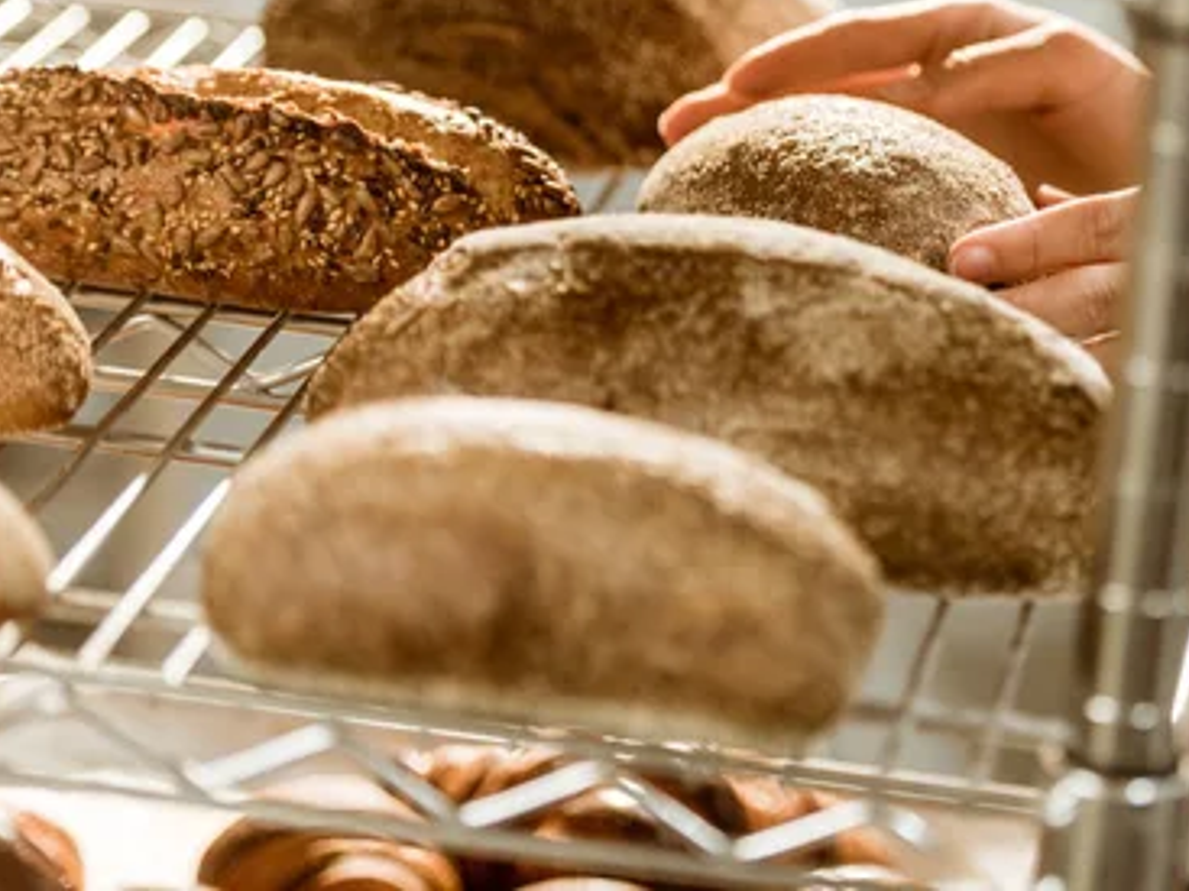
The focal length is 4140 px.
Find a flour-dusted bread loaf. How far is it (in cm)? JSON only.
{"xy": [775, 377], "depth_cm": 113.3}
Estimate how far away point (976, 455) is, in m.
1.131
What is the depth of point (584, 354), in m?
1.139
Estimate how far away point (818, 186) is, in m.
1.276
